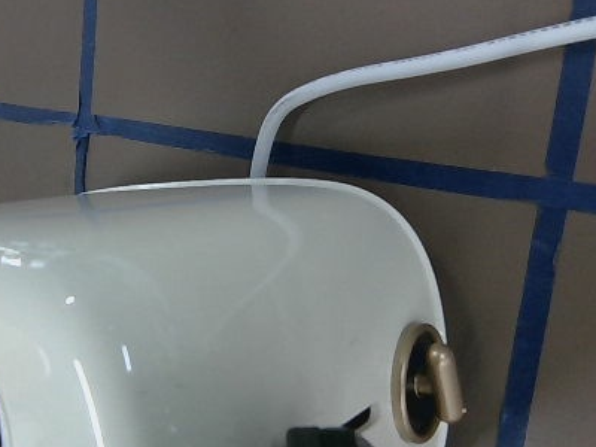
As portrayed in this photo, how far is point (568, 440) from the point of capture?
0.252 metres

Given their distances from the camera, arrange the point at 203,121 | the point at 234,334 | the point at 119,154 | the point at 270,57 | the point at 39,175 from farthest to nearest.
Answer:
the point at 39,175 > the point at 119,154 > the point at 203,121 > the point at 270,57 > the point at 234,334

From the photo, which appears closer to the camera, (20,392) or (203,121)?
(20,392)

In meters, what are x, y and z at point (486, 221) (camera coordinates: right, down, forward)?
(0.070, -0.001, 0.259)

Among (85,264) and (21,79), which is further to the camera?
(21,79)

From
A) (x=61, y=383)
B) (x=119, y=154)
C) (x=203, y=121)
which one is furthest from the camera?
(x=119, y=154)

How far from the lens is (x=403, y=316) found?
0.752ft

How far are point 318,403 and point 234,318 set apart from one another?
3.4 centimetres

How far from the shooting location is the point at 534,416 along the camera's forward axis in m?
0.258

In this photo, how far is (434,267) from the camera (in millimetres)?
272

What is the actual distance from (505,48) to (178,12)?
15.7cm

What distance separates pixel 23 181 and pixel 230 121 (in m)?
0.157

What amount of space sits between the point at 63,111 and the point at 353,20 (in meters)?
0.181

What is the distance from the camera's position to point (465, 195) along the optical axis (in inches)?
10.33

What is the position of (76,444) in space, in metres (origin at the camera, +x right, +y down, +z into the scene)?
(-0.047, 0.047, 0.146)

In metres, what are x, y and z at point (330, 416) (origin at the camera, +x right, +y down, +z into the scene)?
(0.009, 0.052, 0.188)

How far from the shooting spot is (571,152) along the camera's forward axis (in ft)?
0.791

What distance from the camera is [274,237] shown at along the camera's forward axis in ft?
0.665

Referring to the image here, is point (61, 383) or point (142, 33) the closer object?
point (61, 383)

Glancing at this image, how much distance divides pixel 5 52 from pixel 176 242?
0.277 m

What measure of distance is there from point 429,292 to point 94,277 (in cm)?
12.9

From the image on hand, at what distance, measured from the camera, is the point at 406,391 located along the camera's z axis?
0.721 feet

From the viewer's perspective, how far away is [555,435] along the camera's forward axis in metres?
0.255
